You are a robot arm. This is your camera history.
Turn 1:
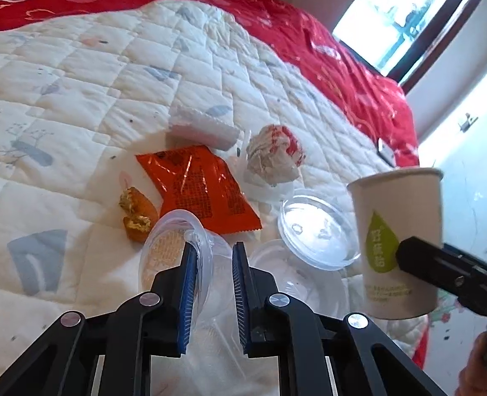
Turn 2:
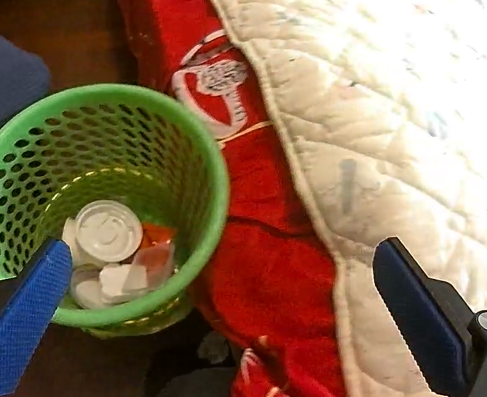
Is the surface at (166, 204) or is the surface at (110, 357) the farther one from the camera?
surface at (110, 357)

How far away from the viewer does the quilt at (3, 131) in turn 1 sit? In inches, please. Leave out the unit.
5.6

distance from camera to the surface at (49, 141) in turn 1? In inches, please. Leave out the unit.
6.7

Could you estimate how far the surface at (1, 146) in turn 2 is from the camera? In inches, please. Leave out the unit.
13.7

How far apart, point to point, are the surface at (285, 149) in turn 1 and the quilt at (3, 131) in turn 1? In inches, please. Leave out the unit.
10.1

